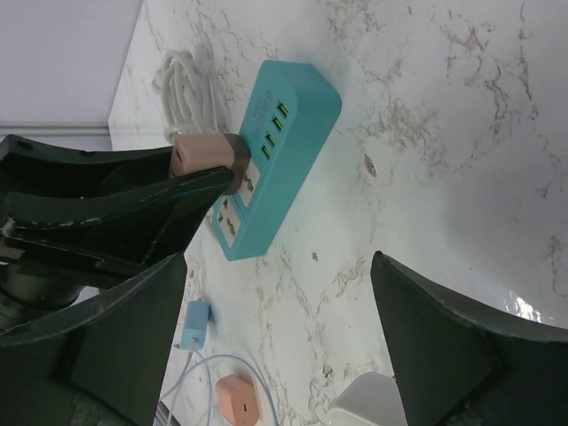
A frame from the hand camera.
Sorting items by how far they are from the camera, farthest first, does the teal power strip come after the plug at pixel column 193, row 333?
=> yes
Seen from behind a backlit sign showing this photo, does the plug appear to the right or left of the teal power strip?
=> right
Tracing a straight line with your finger from the plug toward the teal power strip, do you move right or left?
=> right
Pulled directly away from the camera, would the plug lead the way ahead of the teal power strip?
=> yes
